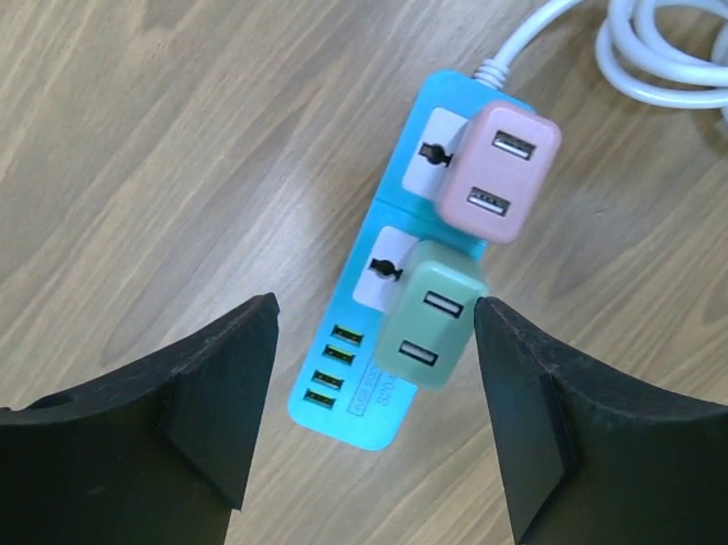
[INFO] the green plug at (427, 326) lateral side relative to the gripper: right
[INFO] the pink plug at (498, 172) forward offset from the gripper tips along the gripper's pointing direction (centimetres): 2.8
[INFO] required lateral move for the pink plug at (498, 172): right
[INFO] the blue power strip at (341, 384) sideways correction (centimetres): left: 1.7
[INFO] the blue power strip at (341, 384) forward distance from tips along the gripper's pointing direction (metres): 0.007
